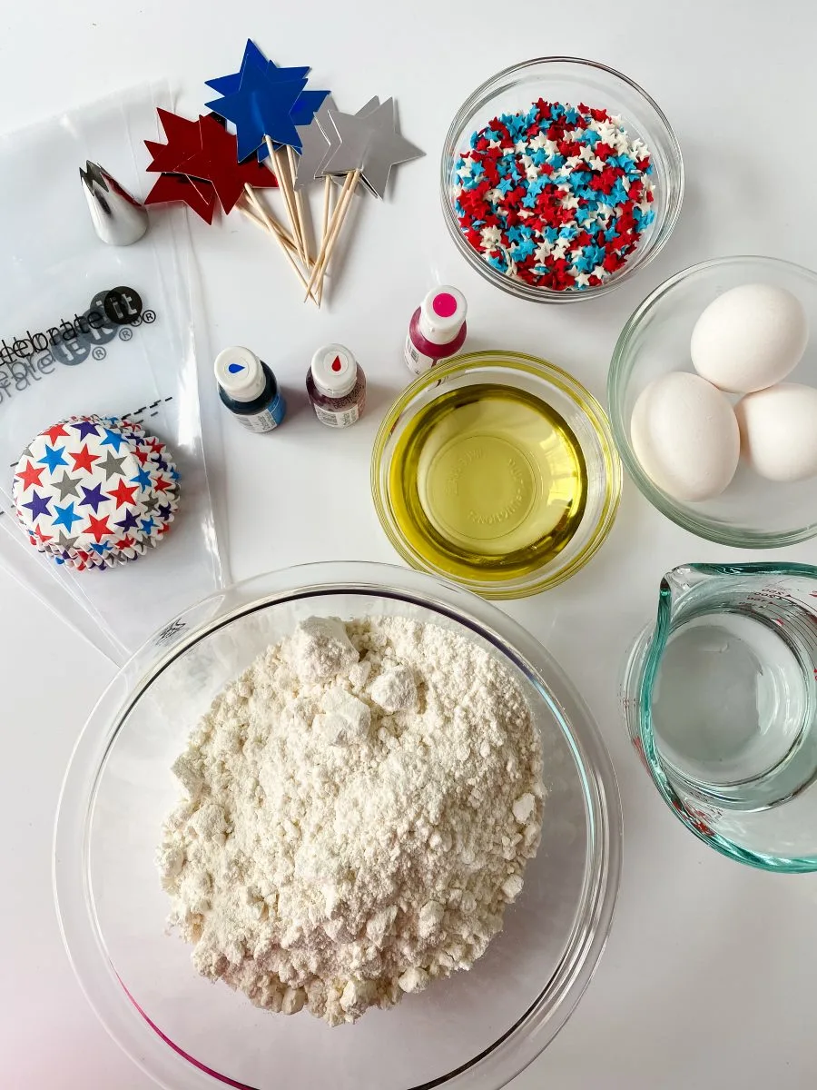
For this photo, is the white egg seen at x=685, y=436 or the glass bowl of cooking oil seen at x=496, y=473 closer to the camera? -> The white egg
What gripper opening do I need for the star-patterned cupcake liner? -> 6.8 cm
would the white egg seen at x=685, y=436 be more than 2 cm across
Answer yes or no. -> Yes
